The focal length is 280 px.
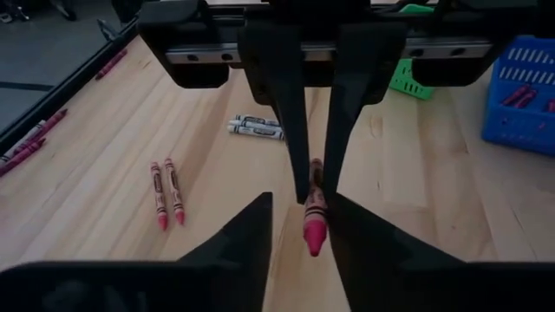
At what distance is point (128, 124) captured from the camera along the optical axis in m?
0.395

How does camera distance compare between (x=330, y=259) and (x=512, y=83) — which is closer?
(x=330, y=259)

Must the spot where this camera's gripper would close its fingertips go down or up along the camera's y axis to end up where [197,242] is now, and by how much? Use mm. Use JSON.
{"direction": "down", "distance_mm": 62}

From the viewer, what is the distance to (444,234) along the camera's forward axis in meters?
0.255

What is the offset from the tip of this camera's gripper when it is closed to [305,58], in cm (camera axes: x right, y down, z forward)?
(0.4, -7.3, 4.1)

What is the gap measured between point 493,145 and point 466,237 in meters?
0.132

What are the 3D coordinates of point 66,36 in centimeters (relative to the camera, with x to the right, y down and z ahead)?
(-202.5, -115.8, 264.1)

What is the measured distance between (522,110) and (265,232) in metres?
0.318

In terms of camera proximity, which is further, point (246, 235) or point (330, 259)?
point (330, 259)

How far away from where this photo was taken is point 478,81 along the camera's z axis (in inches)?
15.37

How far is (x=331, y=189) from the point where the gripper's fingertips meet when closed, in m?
0.017

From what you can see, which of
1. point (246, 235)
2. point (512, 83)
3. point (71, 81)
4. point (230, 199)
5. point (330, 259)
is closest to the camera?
point (246, 235)

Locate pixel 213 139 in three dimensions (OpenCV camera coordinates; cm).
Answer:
(-8.4, -2.5, 36.1)

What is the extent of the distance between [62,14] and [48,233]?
3706mm

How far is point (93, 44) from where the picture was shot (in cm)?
248.8

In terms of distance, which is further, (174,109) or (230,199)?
(174,109)

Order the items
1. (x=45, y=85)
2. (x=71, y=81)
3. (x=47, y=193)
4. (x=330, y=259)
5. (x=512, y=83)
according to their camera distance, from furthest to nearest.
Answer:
(x=45, y=85)
(x=71, y=81)
(x=512, y=83)
(x=47, y=193)
(x=330, y=259)

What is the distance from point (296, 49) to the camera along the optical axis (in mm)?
127

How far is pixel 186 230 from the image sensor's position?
0.917 feet

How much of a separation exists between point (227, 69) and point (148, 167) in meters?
0.207

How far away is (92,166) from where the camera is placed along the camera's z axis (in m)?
0.347

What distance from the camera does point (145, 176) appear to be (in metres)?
0.330

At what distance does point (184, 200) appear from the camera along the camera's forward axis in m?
0.304

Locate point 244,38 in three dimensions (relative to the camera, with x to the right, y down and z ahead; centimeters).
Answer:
(-1.6, -5.5, 12.9)

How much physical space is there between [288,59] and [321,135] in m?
0.225

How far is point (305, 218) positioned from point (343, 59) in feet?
0.240

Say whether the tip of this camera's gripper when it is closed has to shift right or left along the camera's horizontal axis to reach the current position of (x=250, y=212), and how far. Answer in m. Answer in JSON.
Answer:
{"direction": "left", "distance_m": 0.019}
